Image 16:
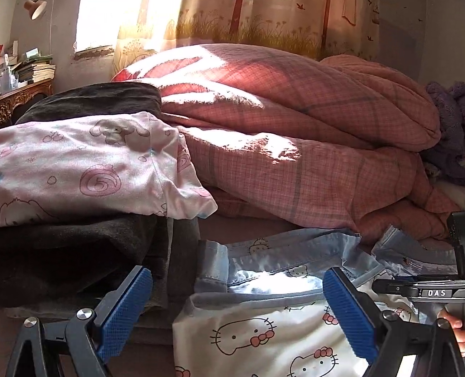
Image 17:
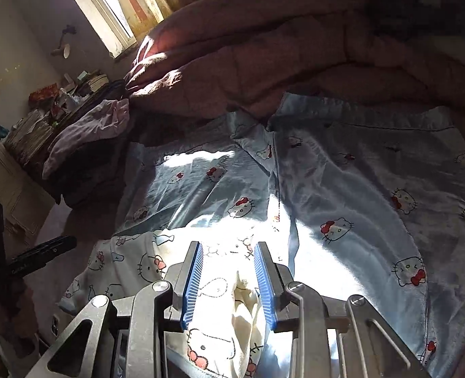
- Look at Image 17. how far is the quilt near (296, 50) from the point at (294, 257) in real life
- approximately 32.1 cm
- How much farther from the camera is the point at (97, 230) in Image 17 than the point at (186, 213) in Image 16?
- 17.8 cm
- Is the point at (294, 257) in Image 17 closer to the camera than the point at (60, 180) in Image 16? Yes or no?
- no
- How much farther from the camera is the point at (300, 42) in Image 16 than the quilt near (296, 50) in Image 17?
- 62.5 cm
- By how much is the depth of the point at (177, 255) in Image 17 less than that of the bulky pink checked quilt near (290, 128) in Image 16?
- 14.3 cm
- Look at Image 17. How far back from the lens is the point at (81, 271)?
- approximately 28.3 cm
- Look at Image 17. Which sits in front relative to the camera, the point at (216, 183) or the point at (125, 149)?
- the point at (216, 183)
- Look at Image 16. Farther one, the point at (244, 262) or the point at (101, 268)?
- the point at (244, 262)
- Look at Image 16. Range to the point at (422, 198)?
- approximately 35.4 cm
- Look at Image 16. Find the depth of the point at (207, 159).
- approximately 28.8 cm
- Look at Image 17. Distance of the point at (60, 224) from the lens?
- approximately 45.4 cm
